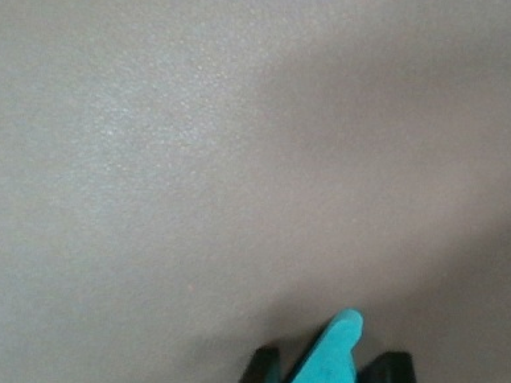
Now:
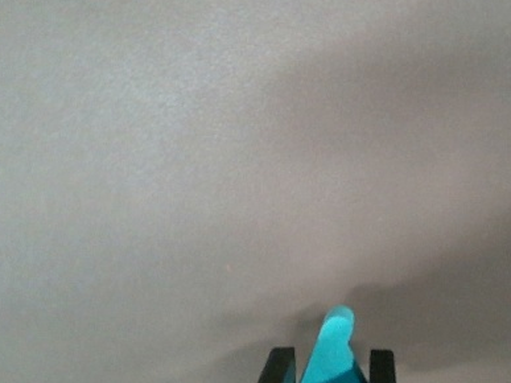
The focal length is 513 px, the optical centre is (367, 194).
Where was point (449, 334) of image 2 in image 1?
[445, 350]
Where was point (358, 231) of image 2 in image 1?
[333, 238]
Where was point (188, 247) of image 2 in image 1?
[145, 265]
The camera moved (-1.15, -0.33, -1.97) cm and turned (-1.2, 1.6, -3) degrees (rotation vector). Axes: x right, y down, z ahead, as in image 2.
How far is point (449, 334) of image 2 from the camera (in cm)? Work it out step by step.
Match in image 1: (445, 350)
Lens distortion: small
Without the rotation = (445, 350) rotated by (1.2, -1.6, 3) degrees = (422, 341)
Disparity in x = 422 − 449 = -27 px
Pixels from centre = 422 − 367 = 55 px
Depth = (focal length × move right − pixels from centre × move ahead) ÷ disparity = (513 × (-1.15) − 55 × (-1.97)) ÷ (-27) = (-589.95 − (-108.35)) ÷ (-27) = -481.6 ÷ (-27) = 17.8 cm
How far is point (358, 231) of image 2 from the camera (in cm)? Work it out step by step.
Match in image 1: (333, 238)
Lens distortion: small
Without the rotation = (333, 238) rotated by (1.2, -1.6, 3) degrees = (317, 225)
Disparity in x = 317 − 358 = -41 px
Pixels from centre = 317 − 367 = -50 px
Depth = (focal length × move right − pixels from centre × move ahead) ÷ disparity = (513 × (-1.15) − (-50) × (-1.97)) ÷ (-41) = (-589.95 − 98.5) ÷ (-41) = -688.45 ÷ (-41) = 16.8 cm
